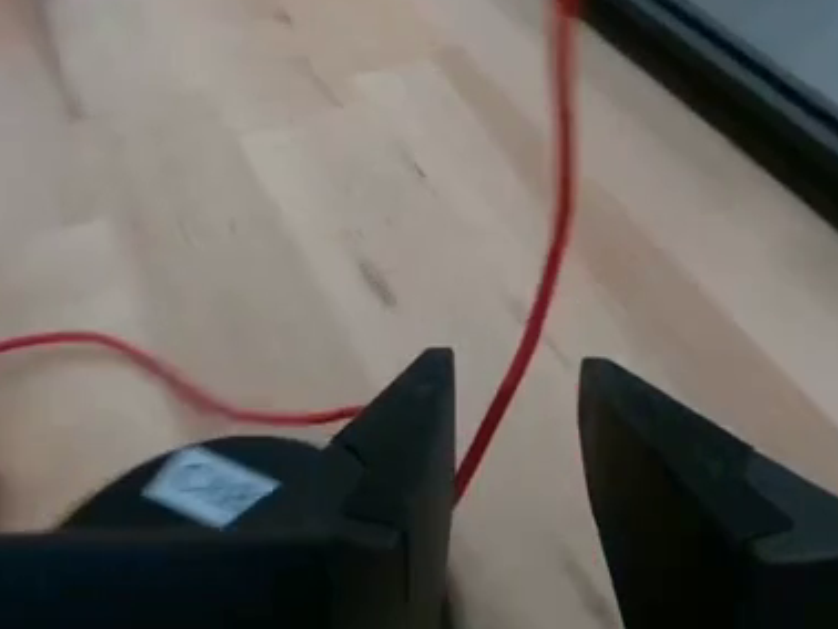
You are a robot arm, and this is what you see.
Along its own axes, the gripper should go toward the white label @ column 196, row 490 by 5.1 centimeters left and 1.7 centimeters down.
